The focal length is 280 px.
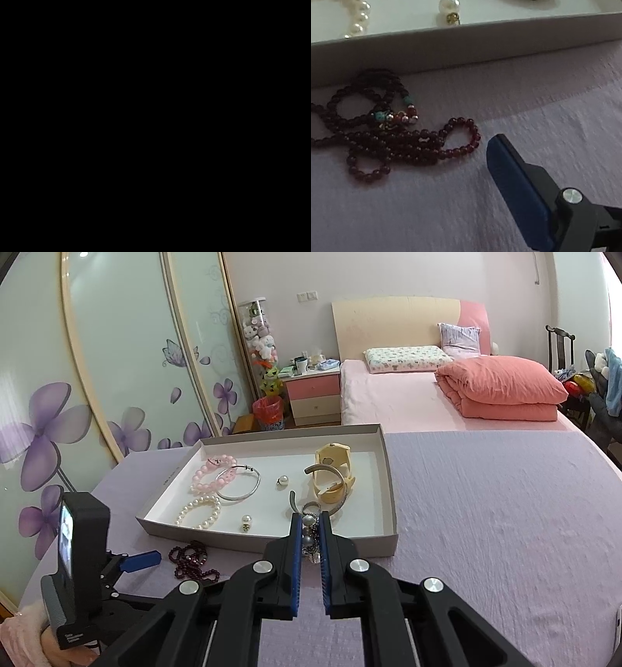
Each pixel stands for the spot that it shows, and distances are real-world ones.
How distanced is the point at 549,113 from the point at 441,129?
6.4cm

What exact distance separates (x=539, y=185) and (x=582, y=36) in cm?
12.4

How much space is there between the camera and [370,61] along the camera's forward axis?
0.12 m

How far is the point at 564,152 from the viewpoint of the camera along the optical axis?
0.15 metres

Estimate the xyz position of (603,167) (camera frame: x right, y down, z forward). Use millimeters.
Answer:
(81, 27, 150)

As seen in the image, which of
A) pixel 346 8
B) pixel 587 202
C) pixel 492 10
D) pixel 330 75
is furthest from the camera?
pixel 492 10

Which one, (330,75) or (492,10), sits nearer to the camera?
(330,75)

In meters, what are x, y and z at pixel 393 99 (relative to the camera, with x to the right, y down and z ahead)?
(-0.034, -0.012, 0.128)

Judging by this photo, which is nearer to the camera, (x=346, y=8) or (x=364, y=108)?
(x=364, y=108)

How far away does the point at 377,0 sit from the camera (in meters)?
0.16

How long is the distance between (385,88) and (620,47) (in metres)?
0.19

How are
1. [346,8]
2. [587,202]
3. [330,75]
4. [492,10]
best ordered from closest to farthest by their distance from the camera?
[587,202] < [330,75] < [346,8] < [492,10]

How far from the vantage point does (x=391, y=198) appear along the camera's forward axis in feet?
0.37

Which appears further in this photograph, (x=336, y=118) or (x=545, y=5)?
(x=545, y=5)

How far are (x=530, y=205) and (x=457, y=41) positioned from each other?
3.08 inches

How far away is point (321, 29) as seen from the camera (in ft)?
0.44

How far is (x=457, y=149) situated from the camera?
0.13 meters

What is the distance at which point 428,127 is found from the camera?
130 millimetres

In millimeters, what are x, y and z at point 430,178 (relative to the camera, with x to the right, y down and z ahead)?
(-15, 23, 121)

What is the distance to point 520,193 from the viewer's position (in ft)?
0.31

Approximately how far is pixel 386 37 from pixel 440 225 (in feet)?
0.27

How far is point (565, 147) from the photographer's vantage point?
148mm

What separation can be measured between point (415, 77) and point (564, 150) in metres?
0.09
